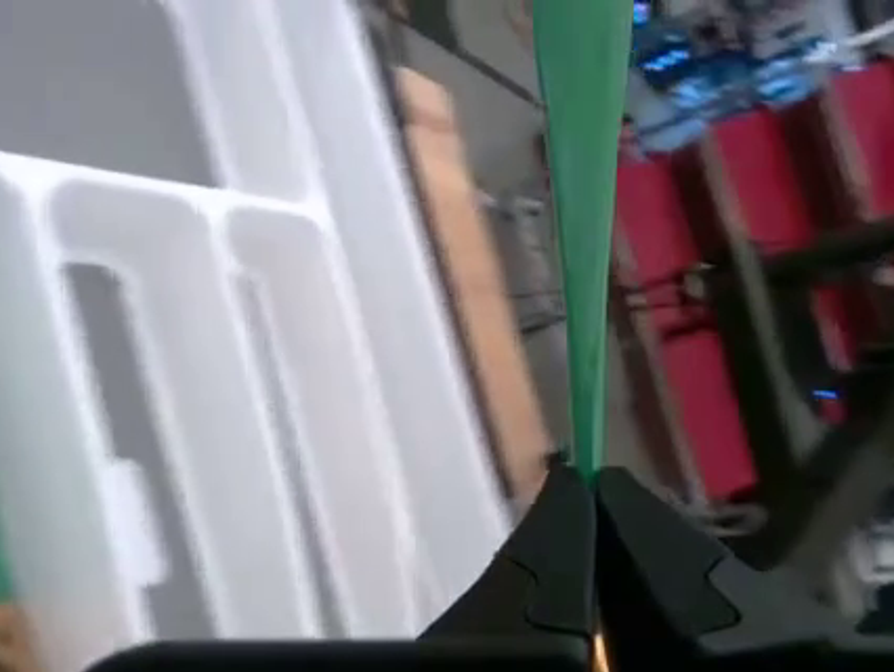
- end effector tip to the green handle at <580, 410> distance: 0.019 metres
